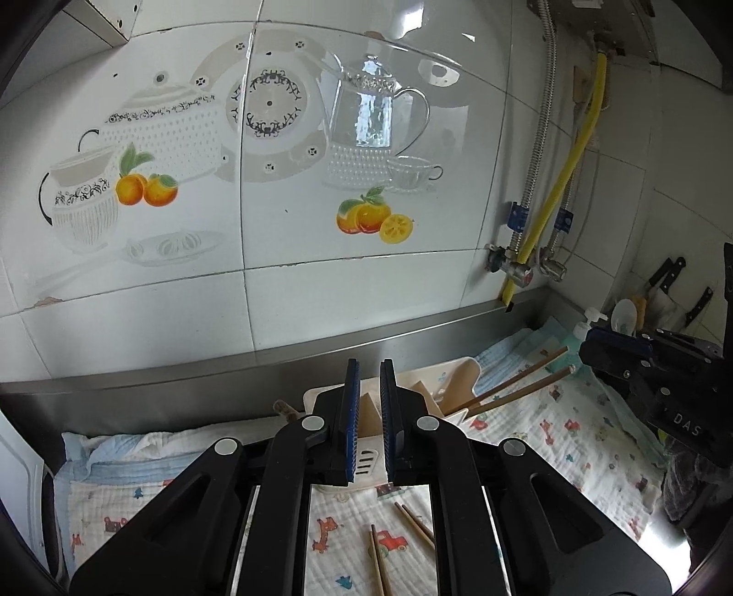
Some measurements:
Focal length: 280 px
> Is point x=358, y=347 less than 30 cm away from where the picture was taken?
No.
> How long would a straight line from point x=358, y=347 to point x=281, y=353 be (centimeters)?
10.0
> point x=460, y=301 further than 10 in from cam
Yes.
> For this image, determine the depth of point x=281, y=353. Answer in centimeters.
32.8
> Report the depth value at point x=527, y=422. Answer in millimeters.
387
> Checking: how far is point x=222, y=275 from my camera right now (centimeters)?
26.0
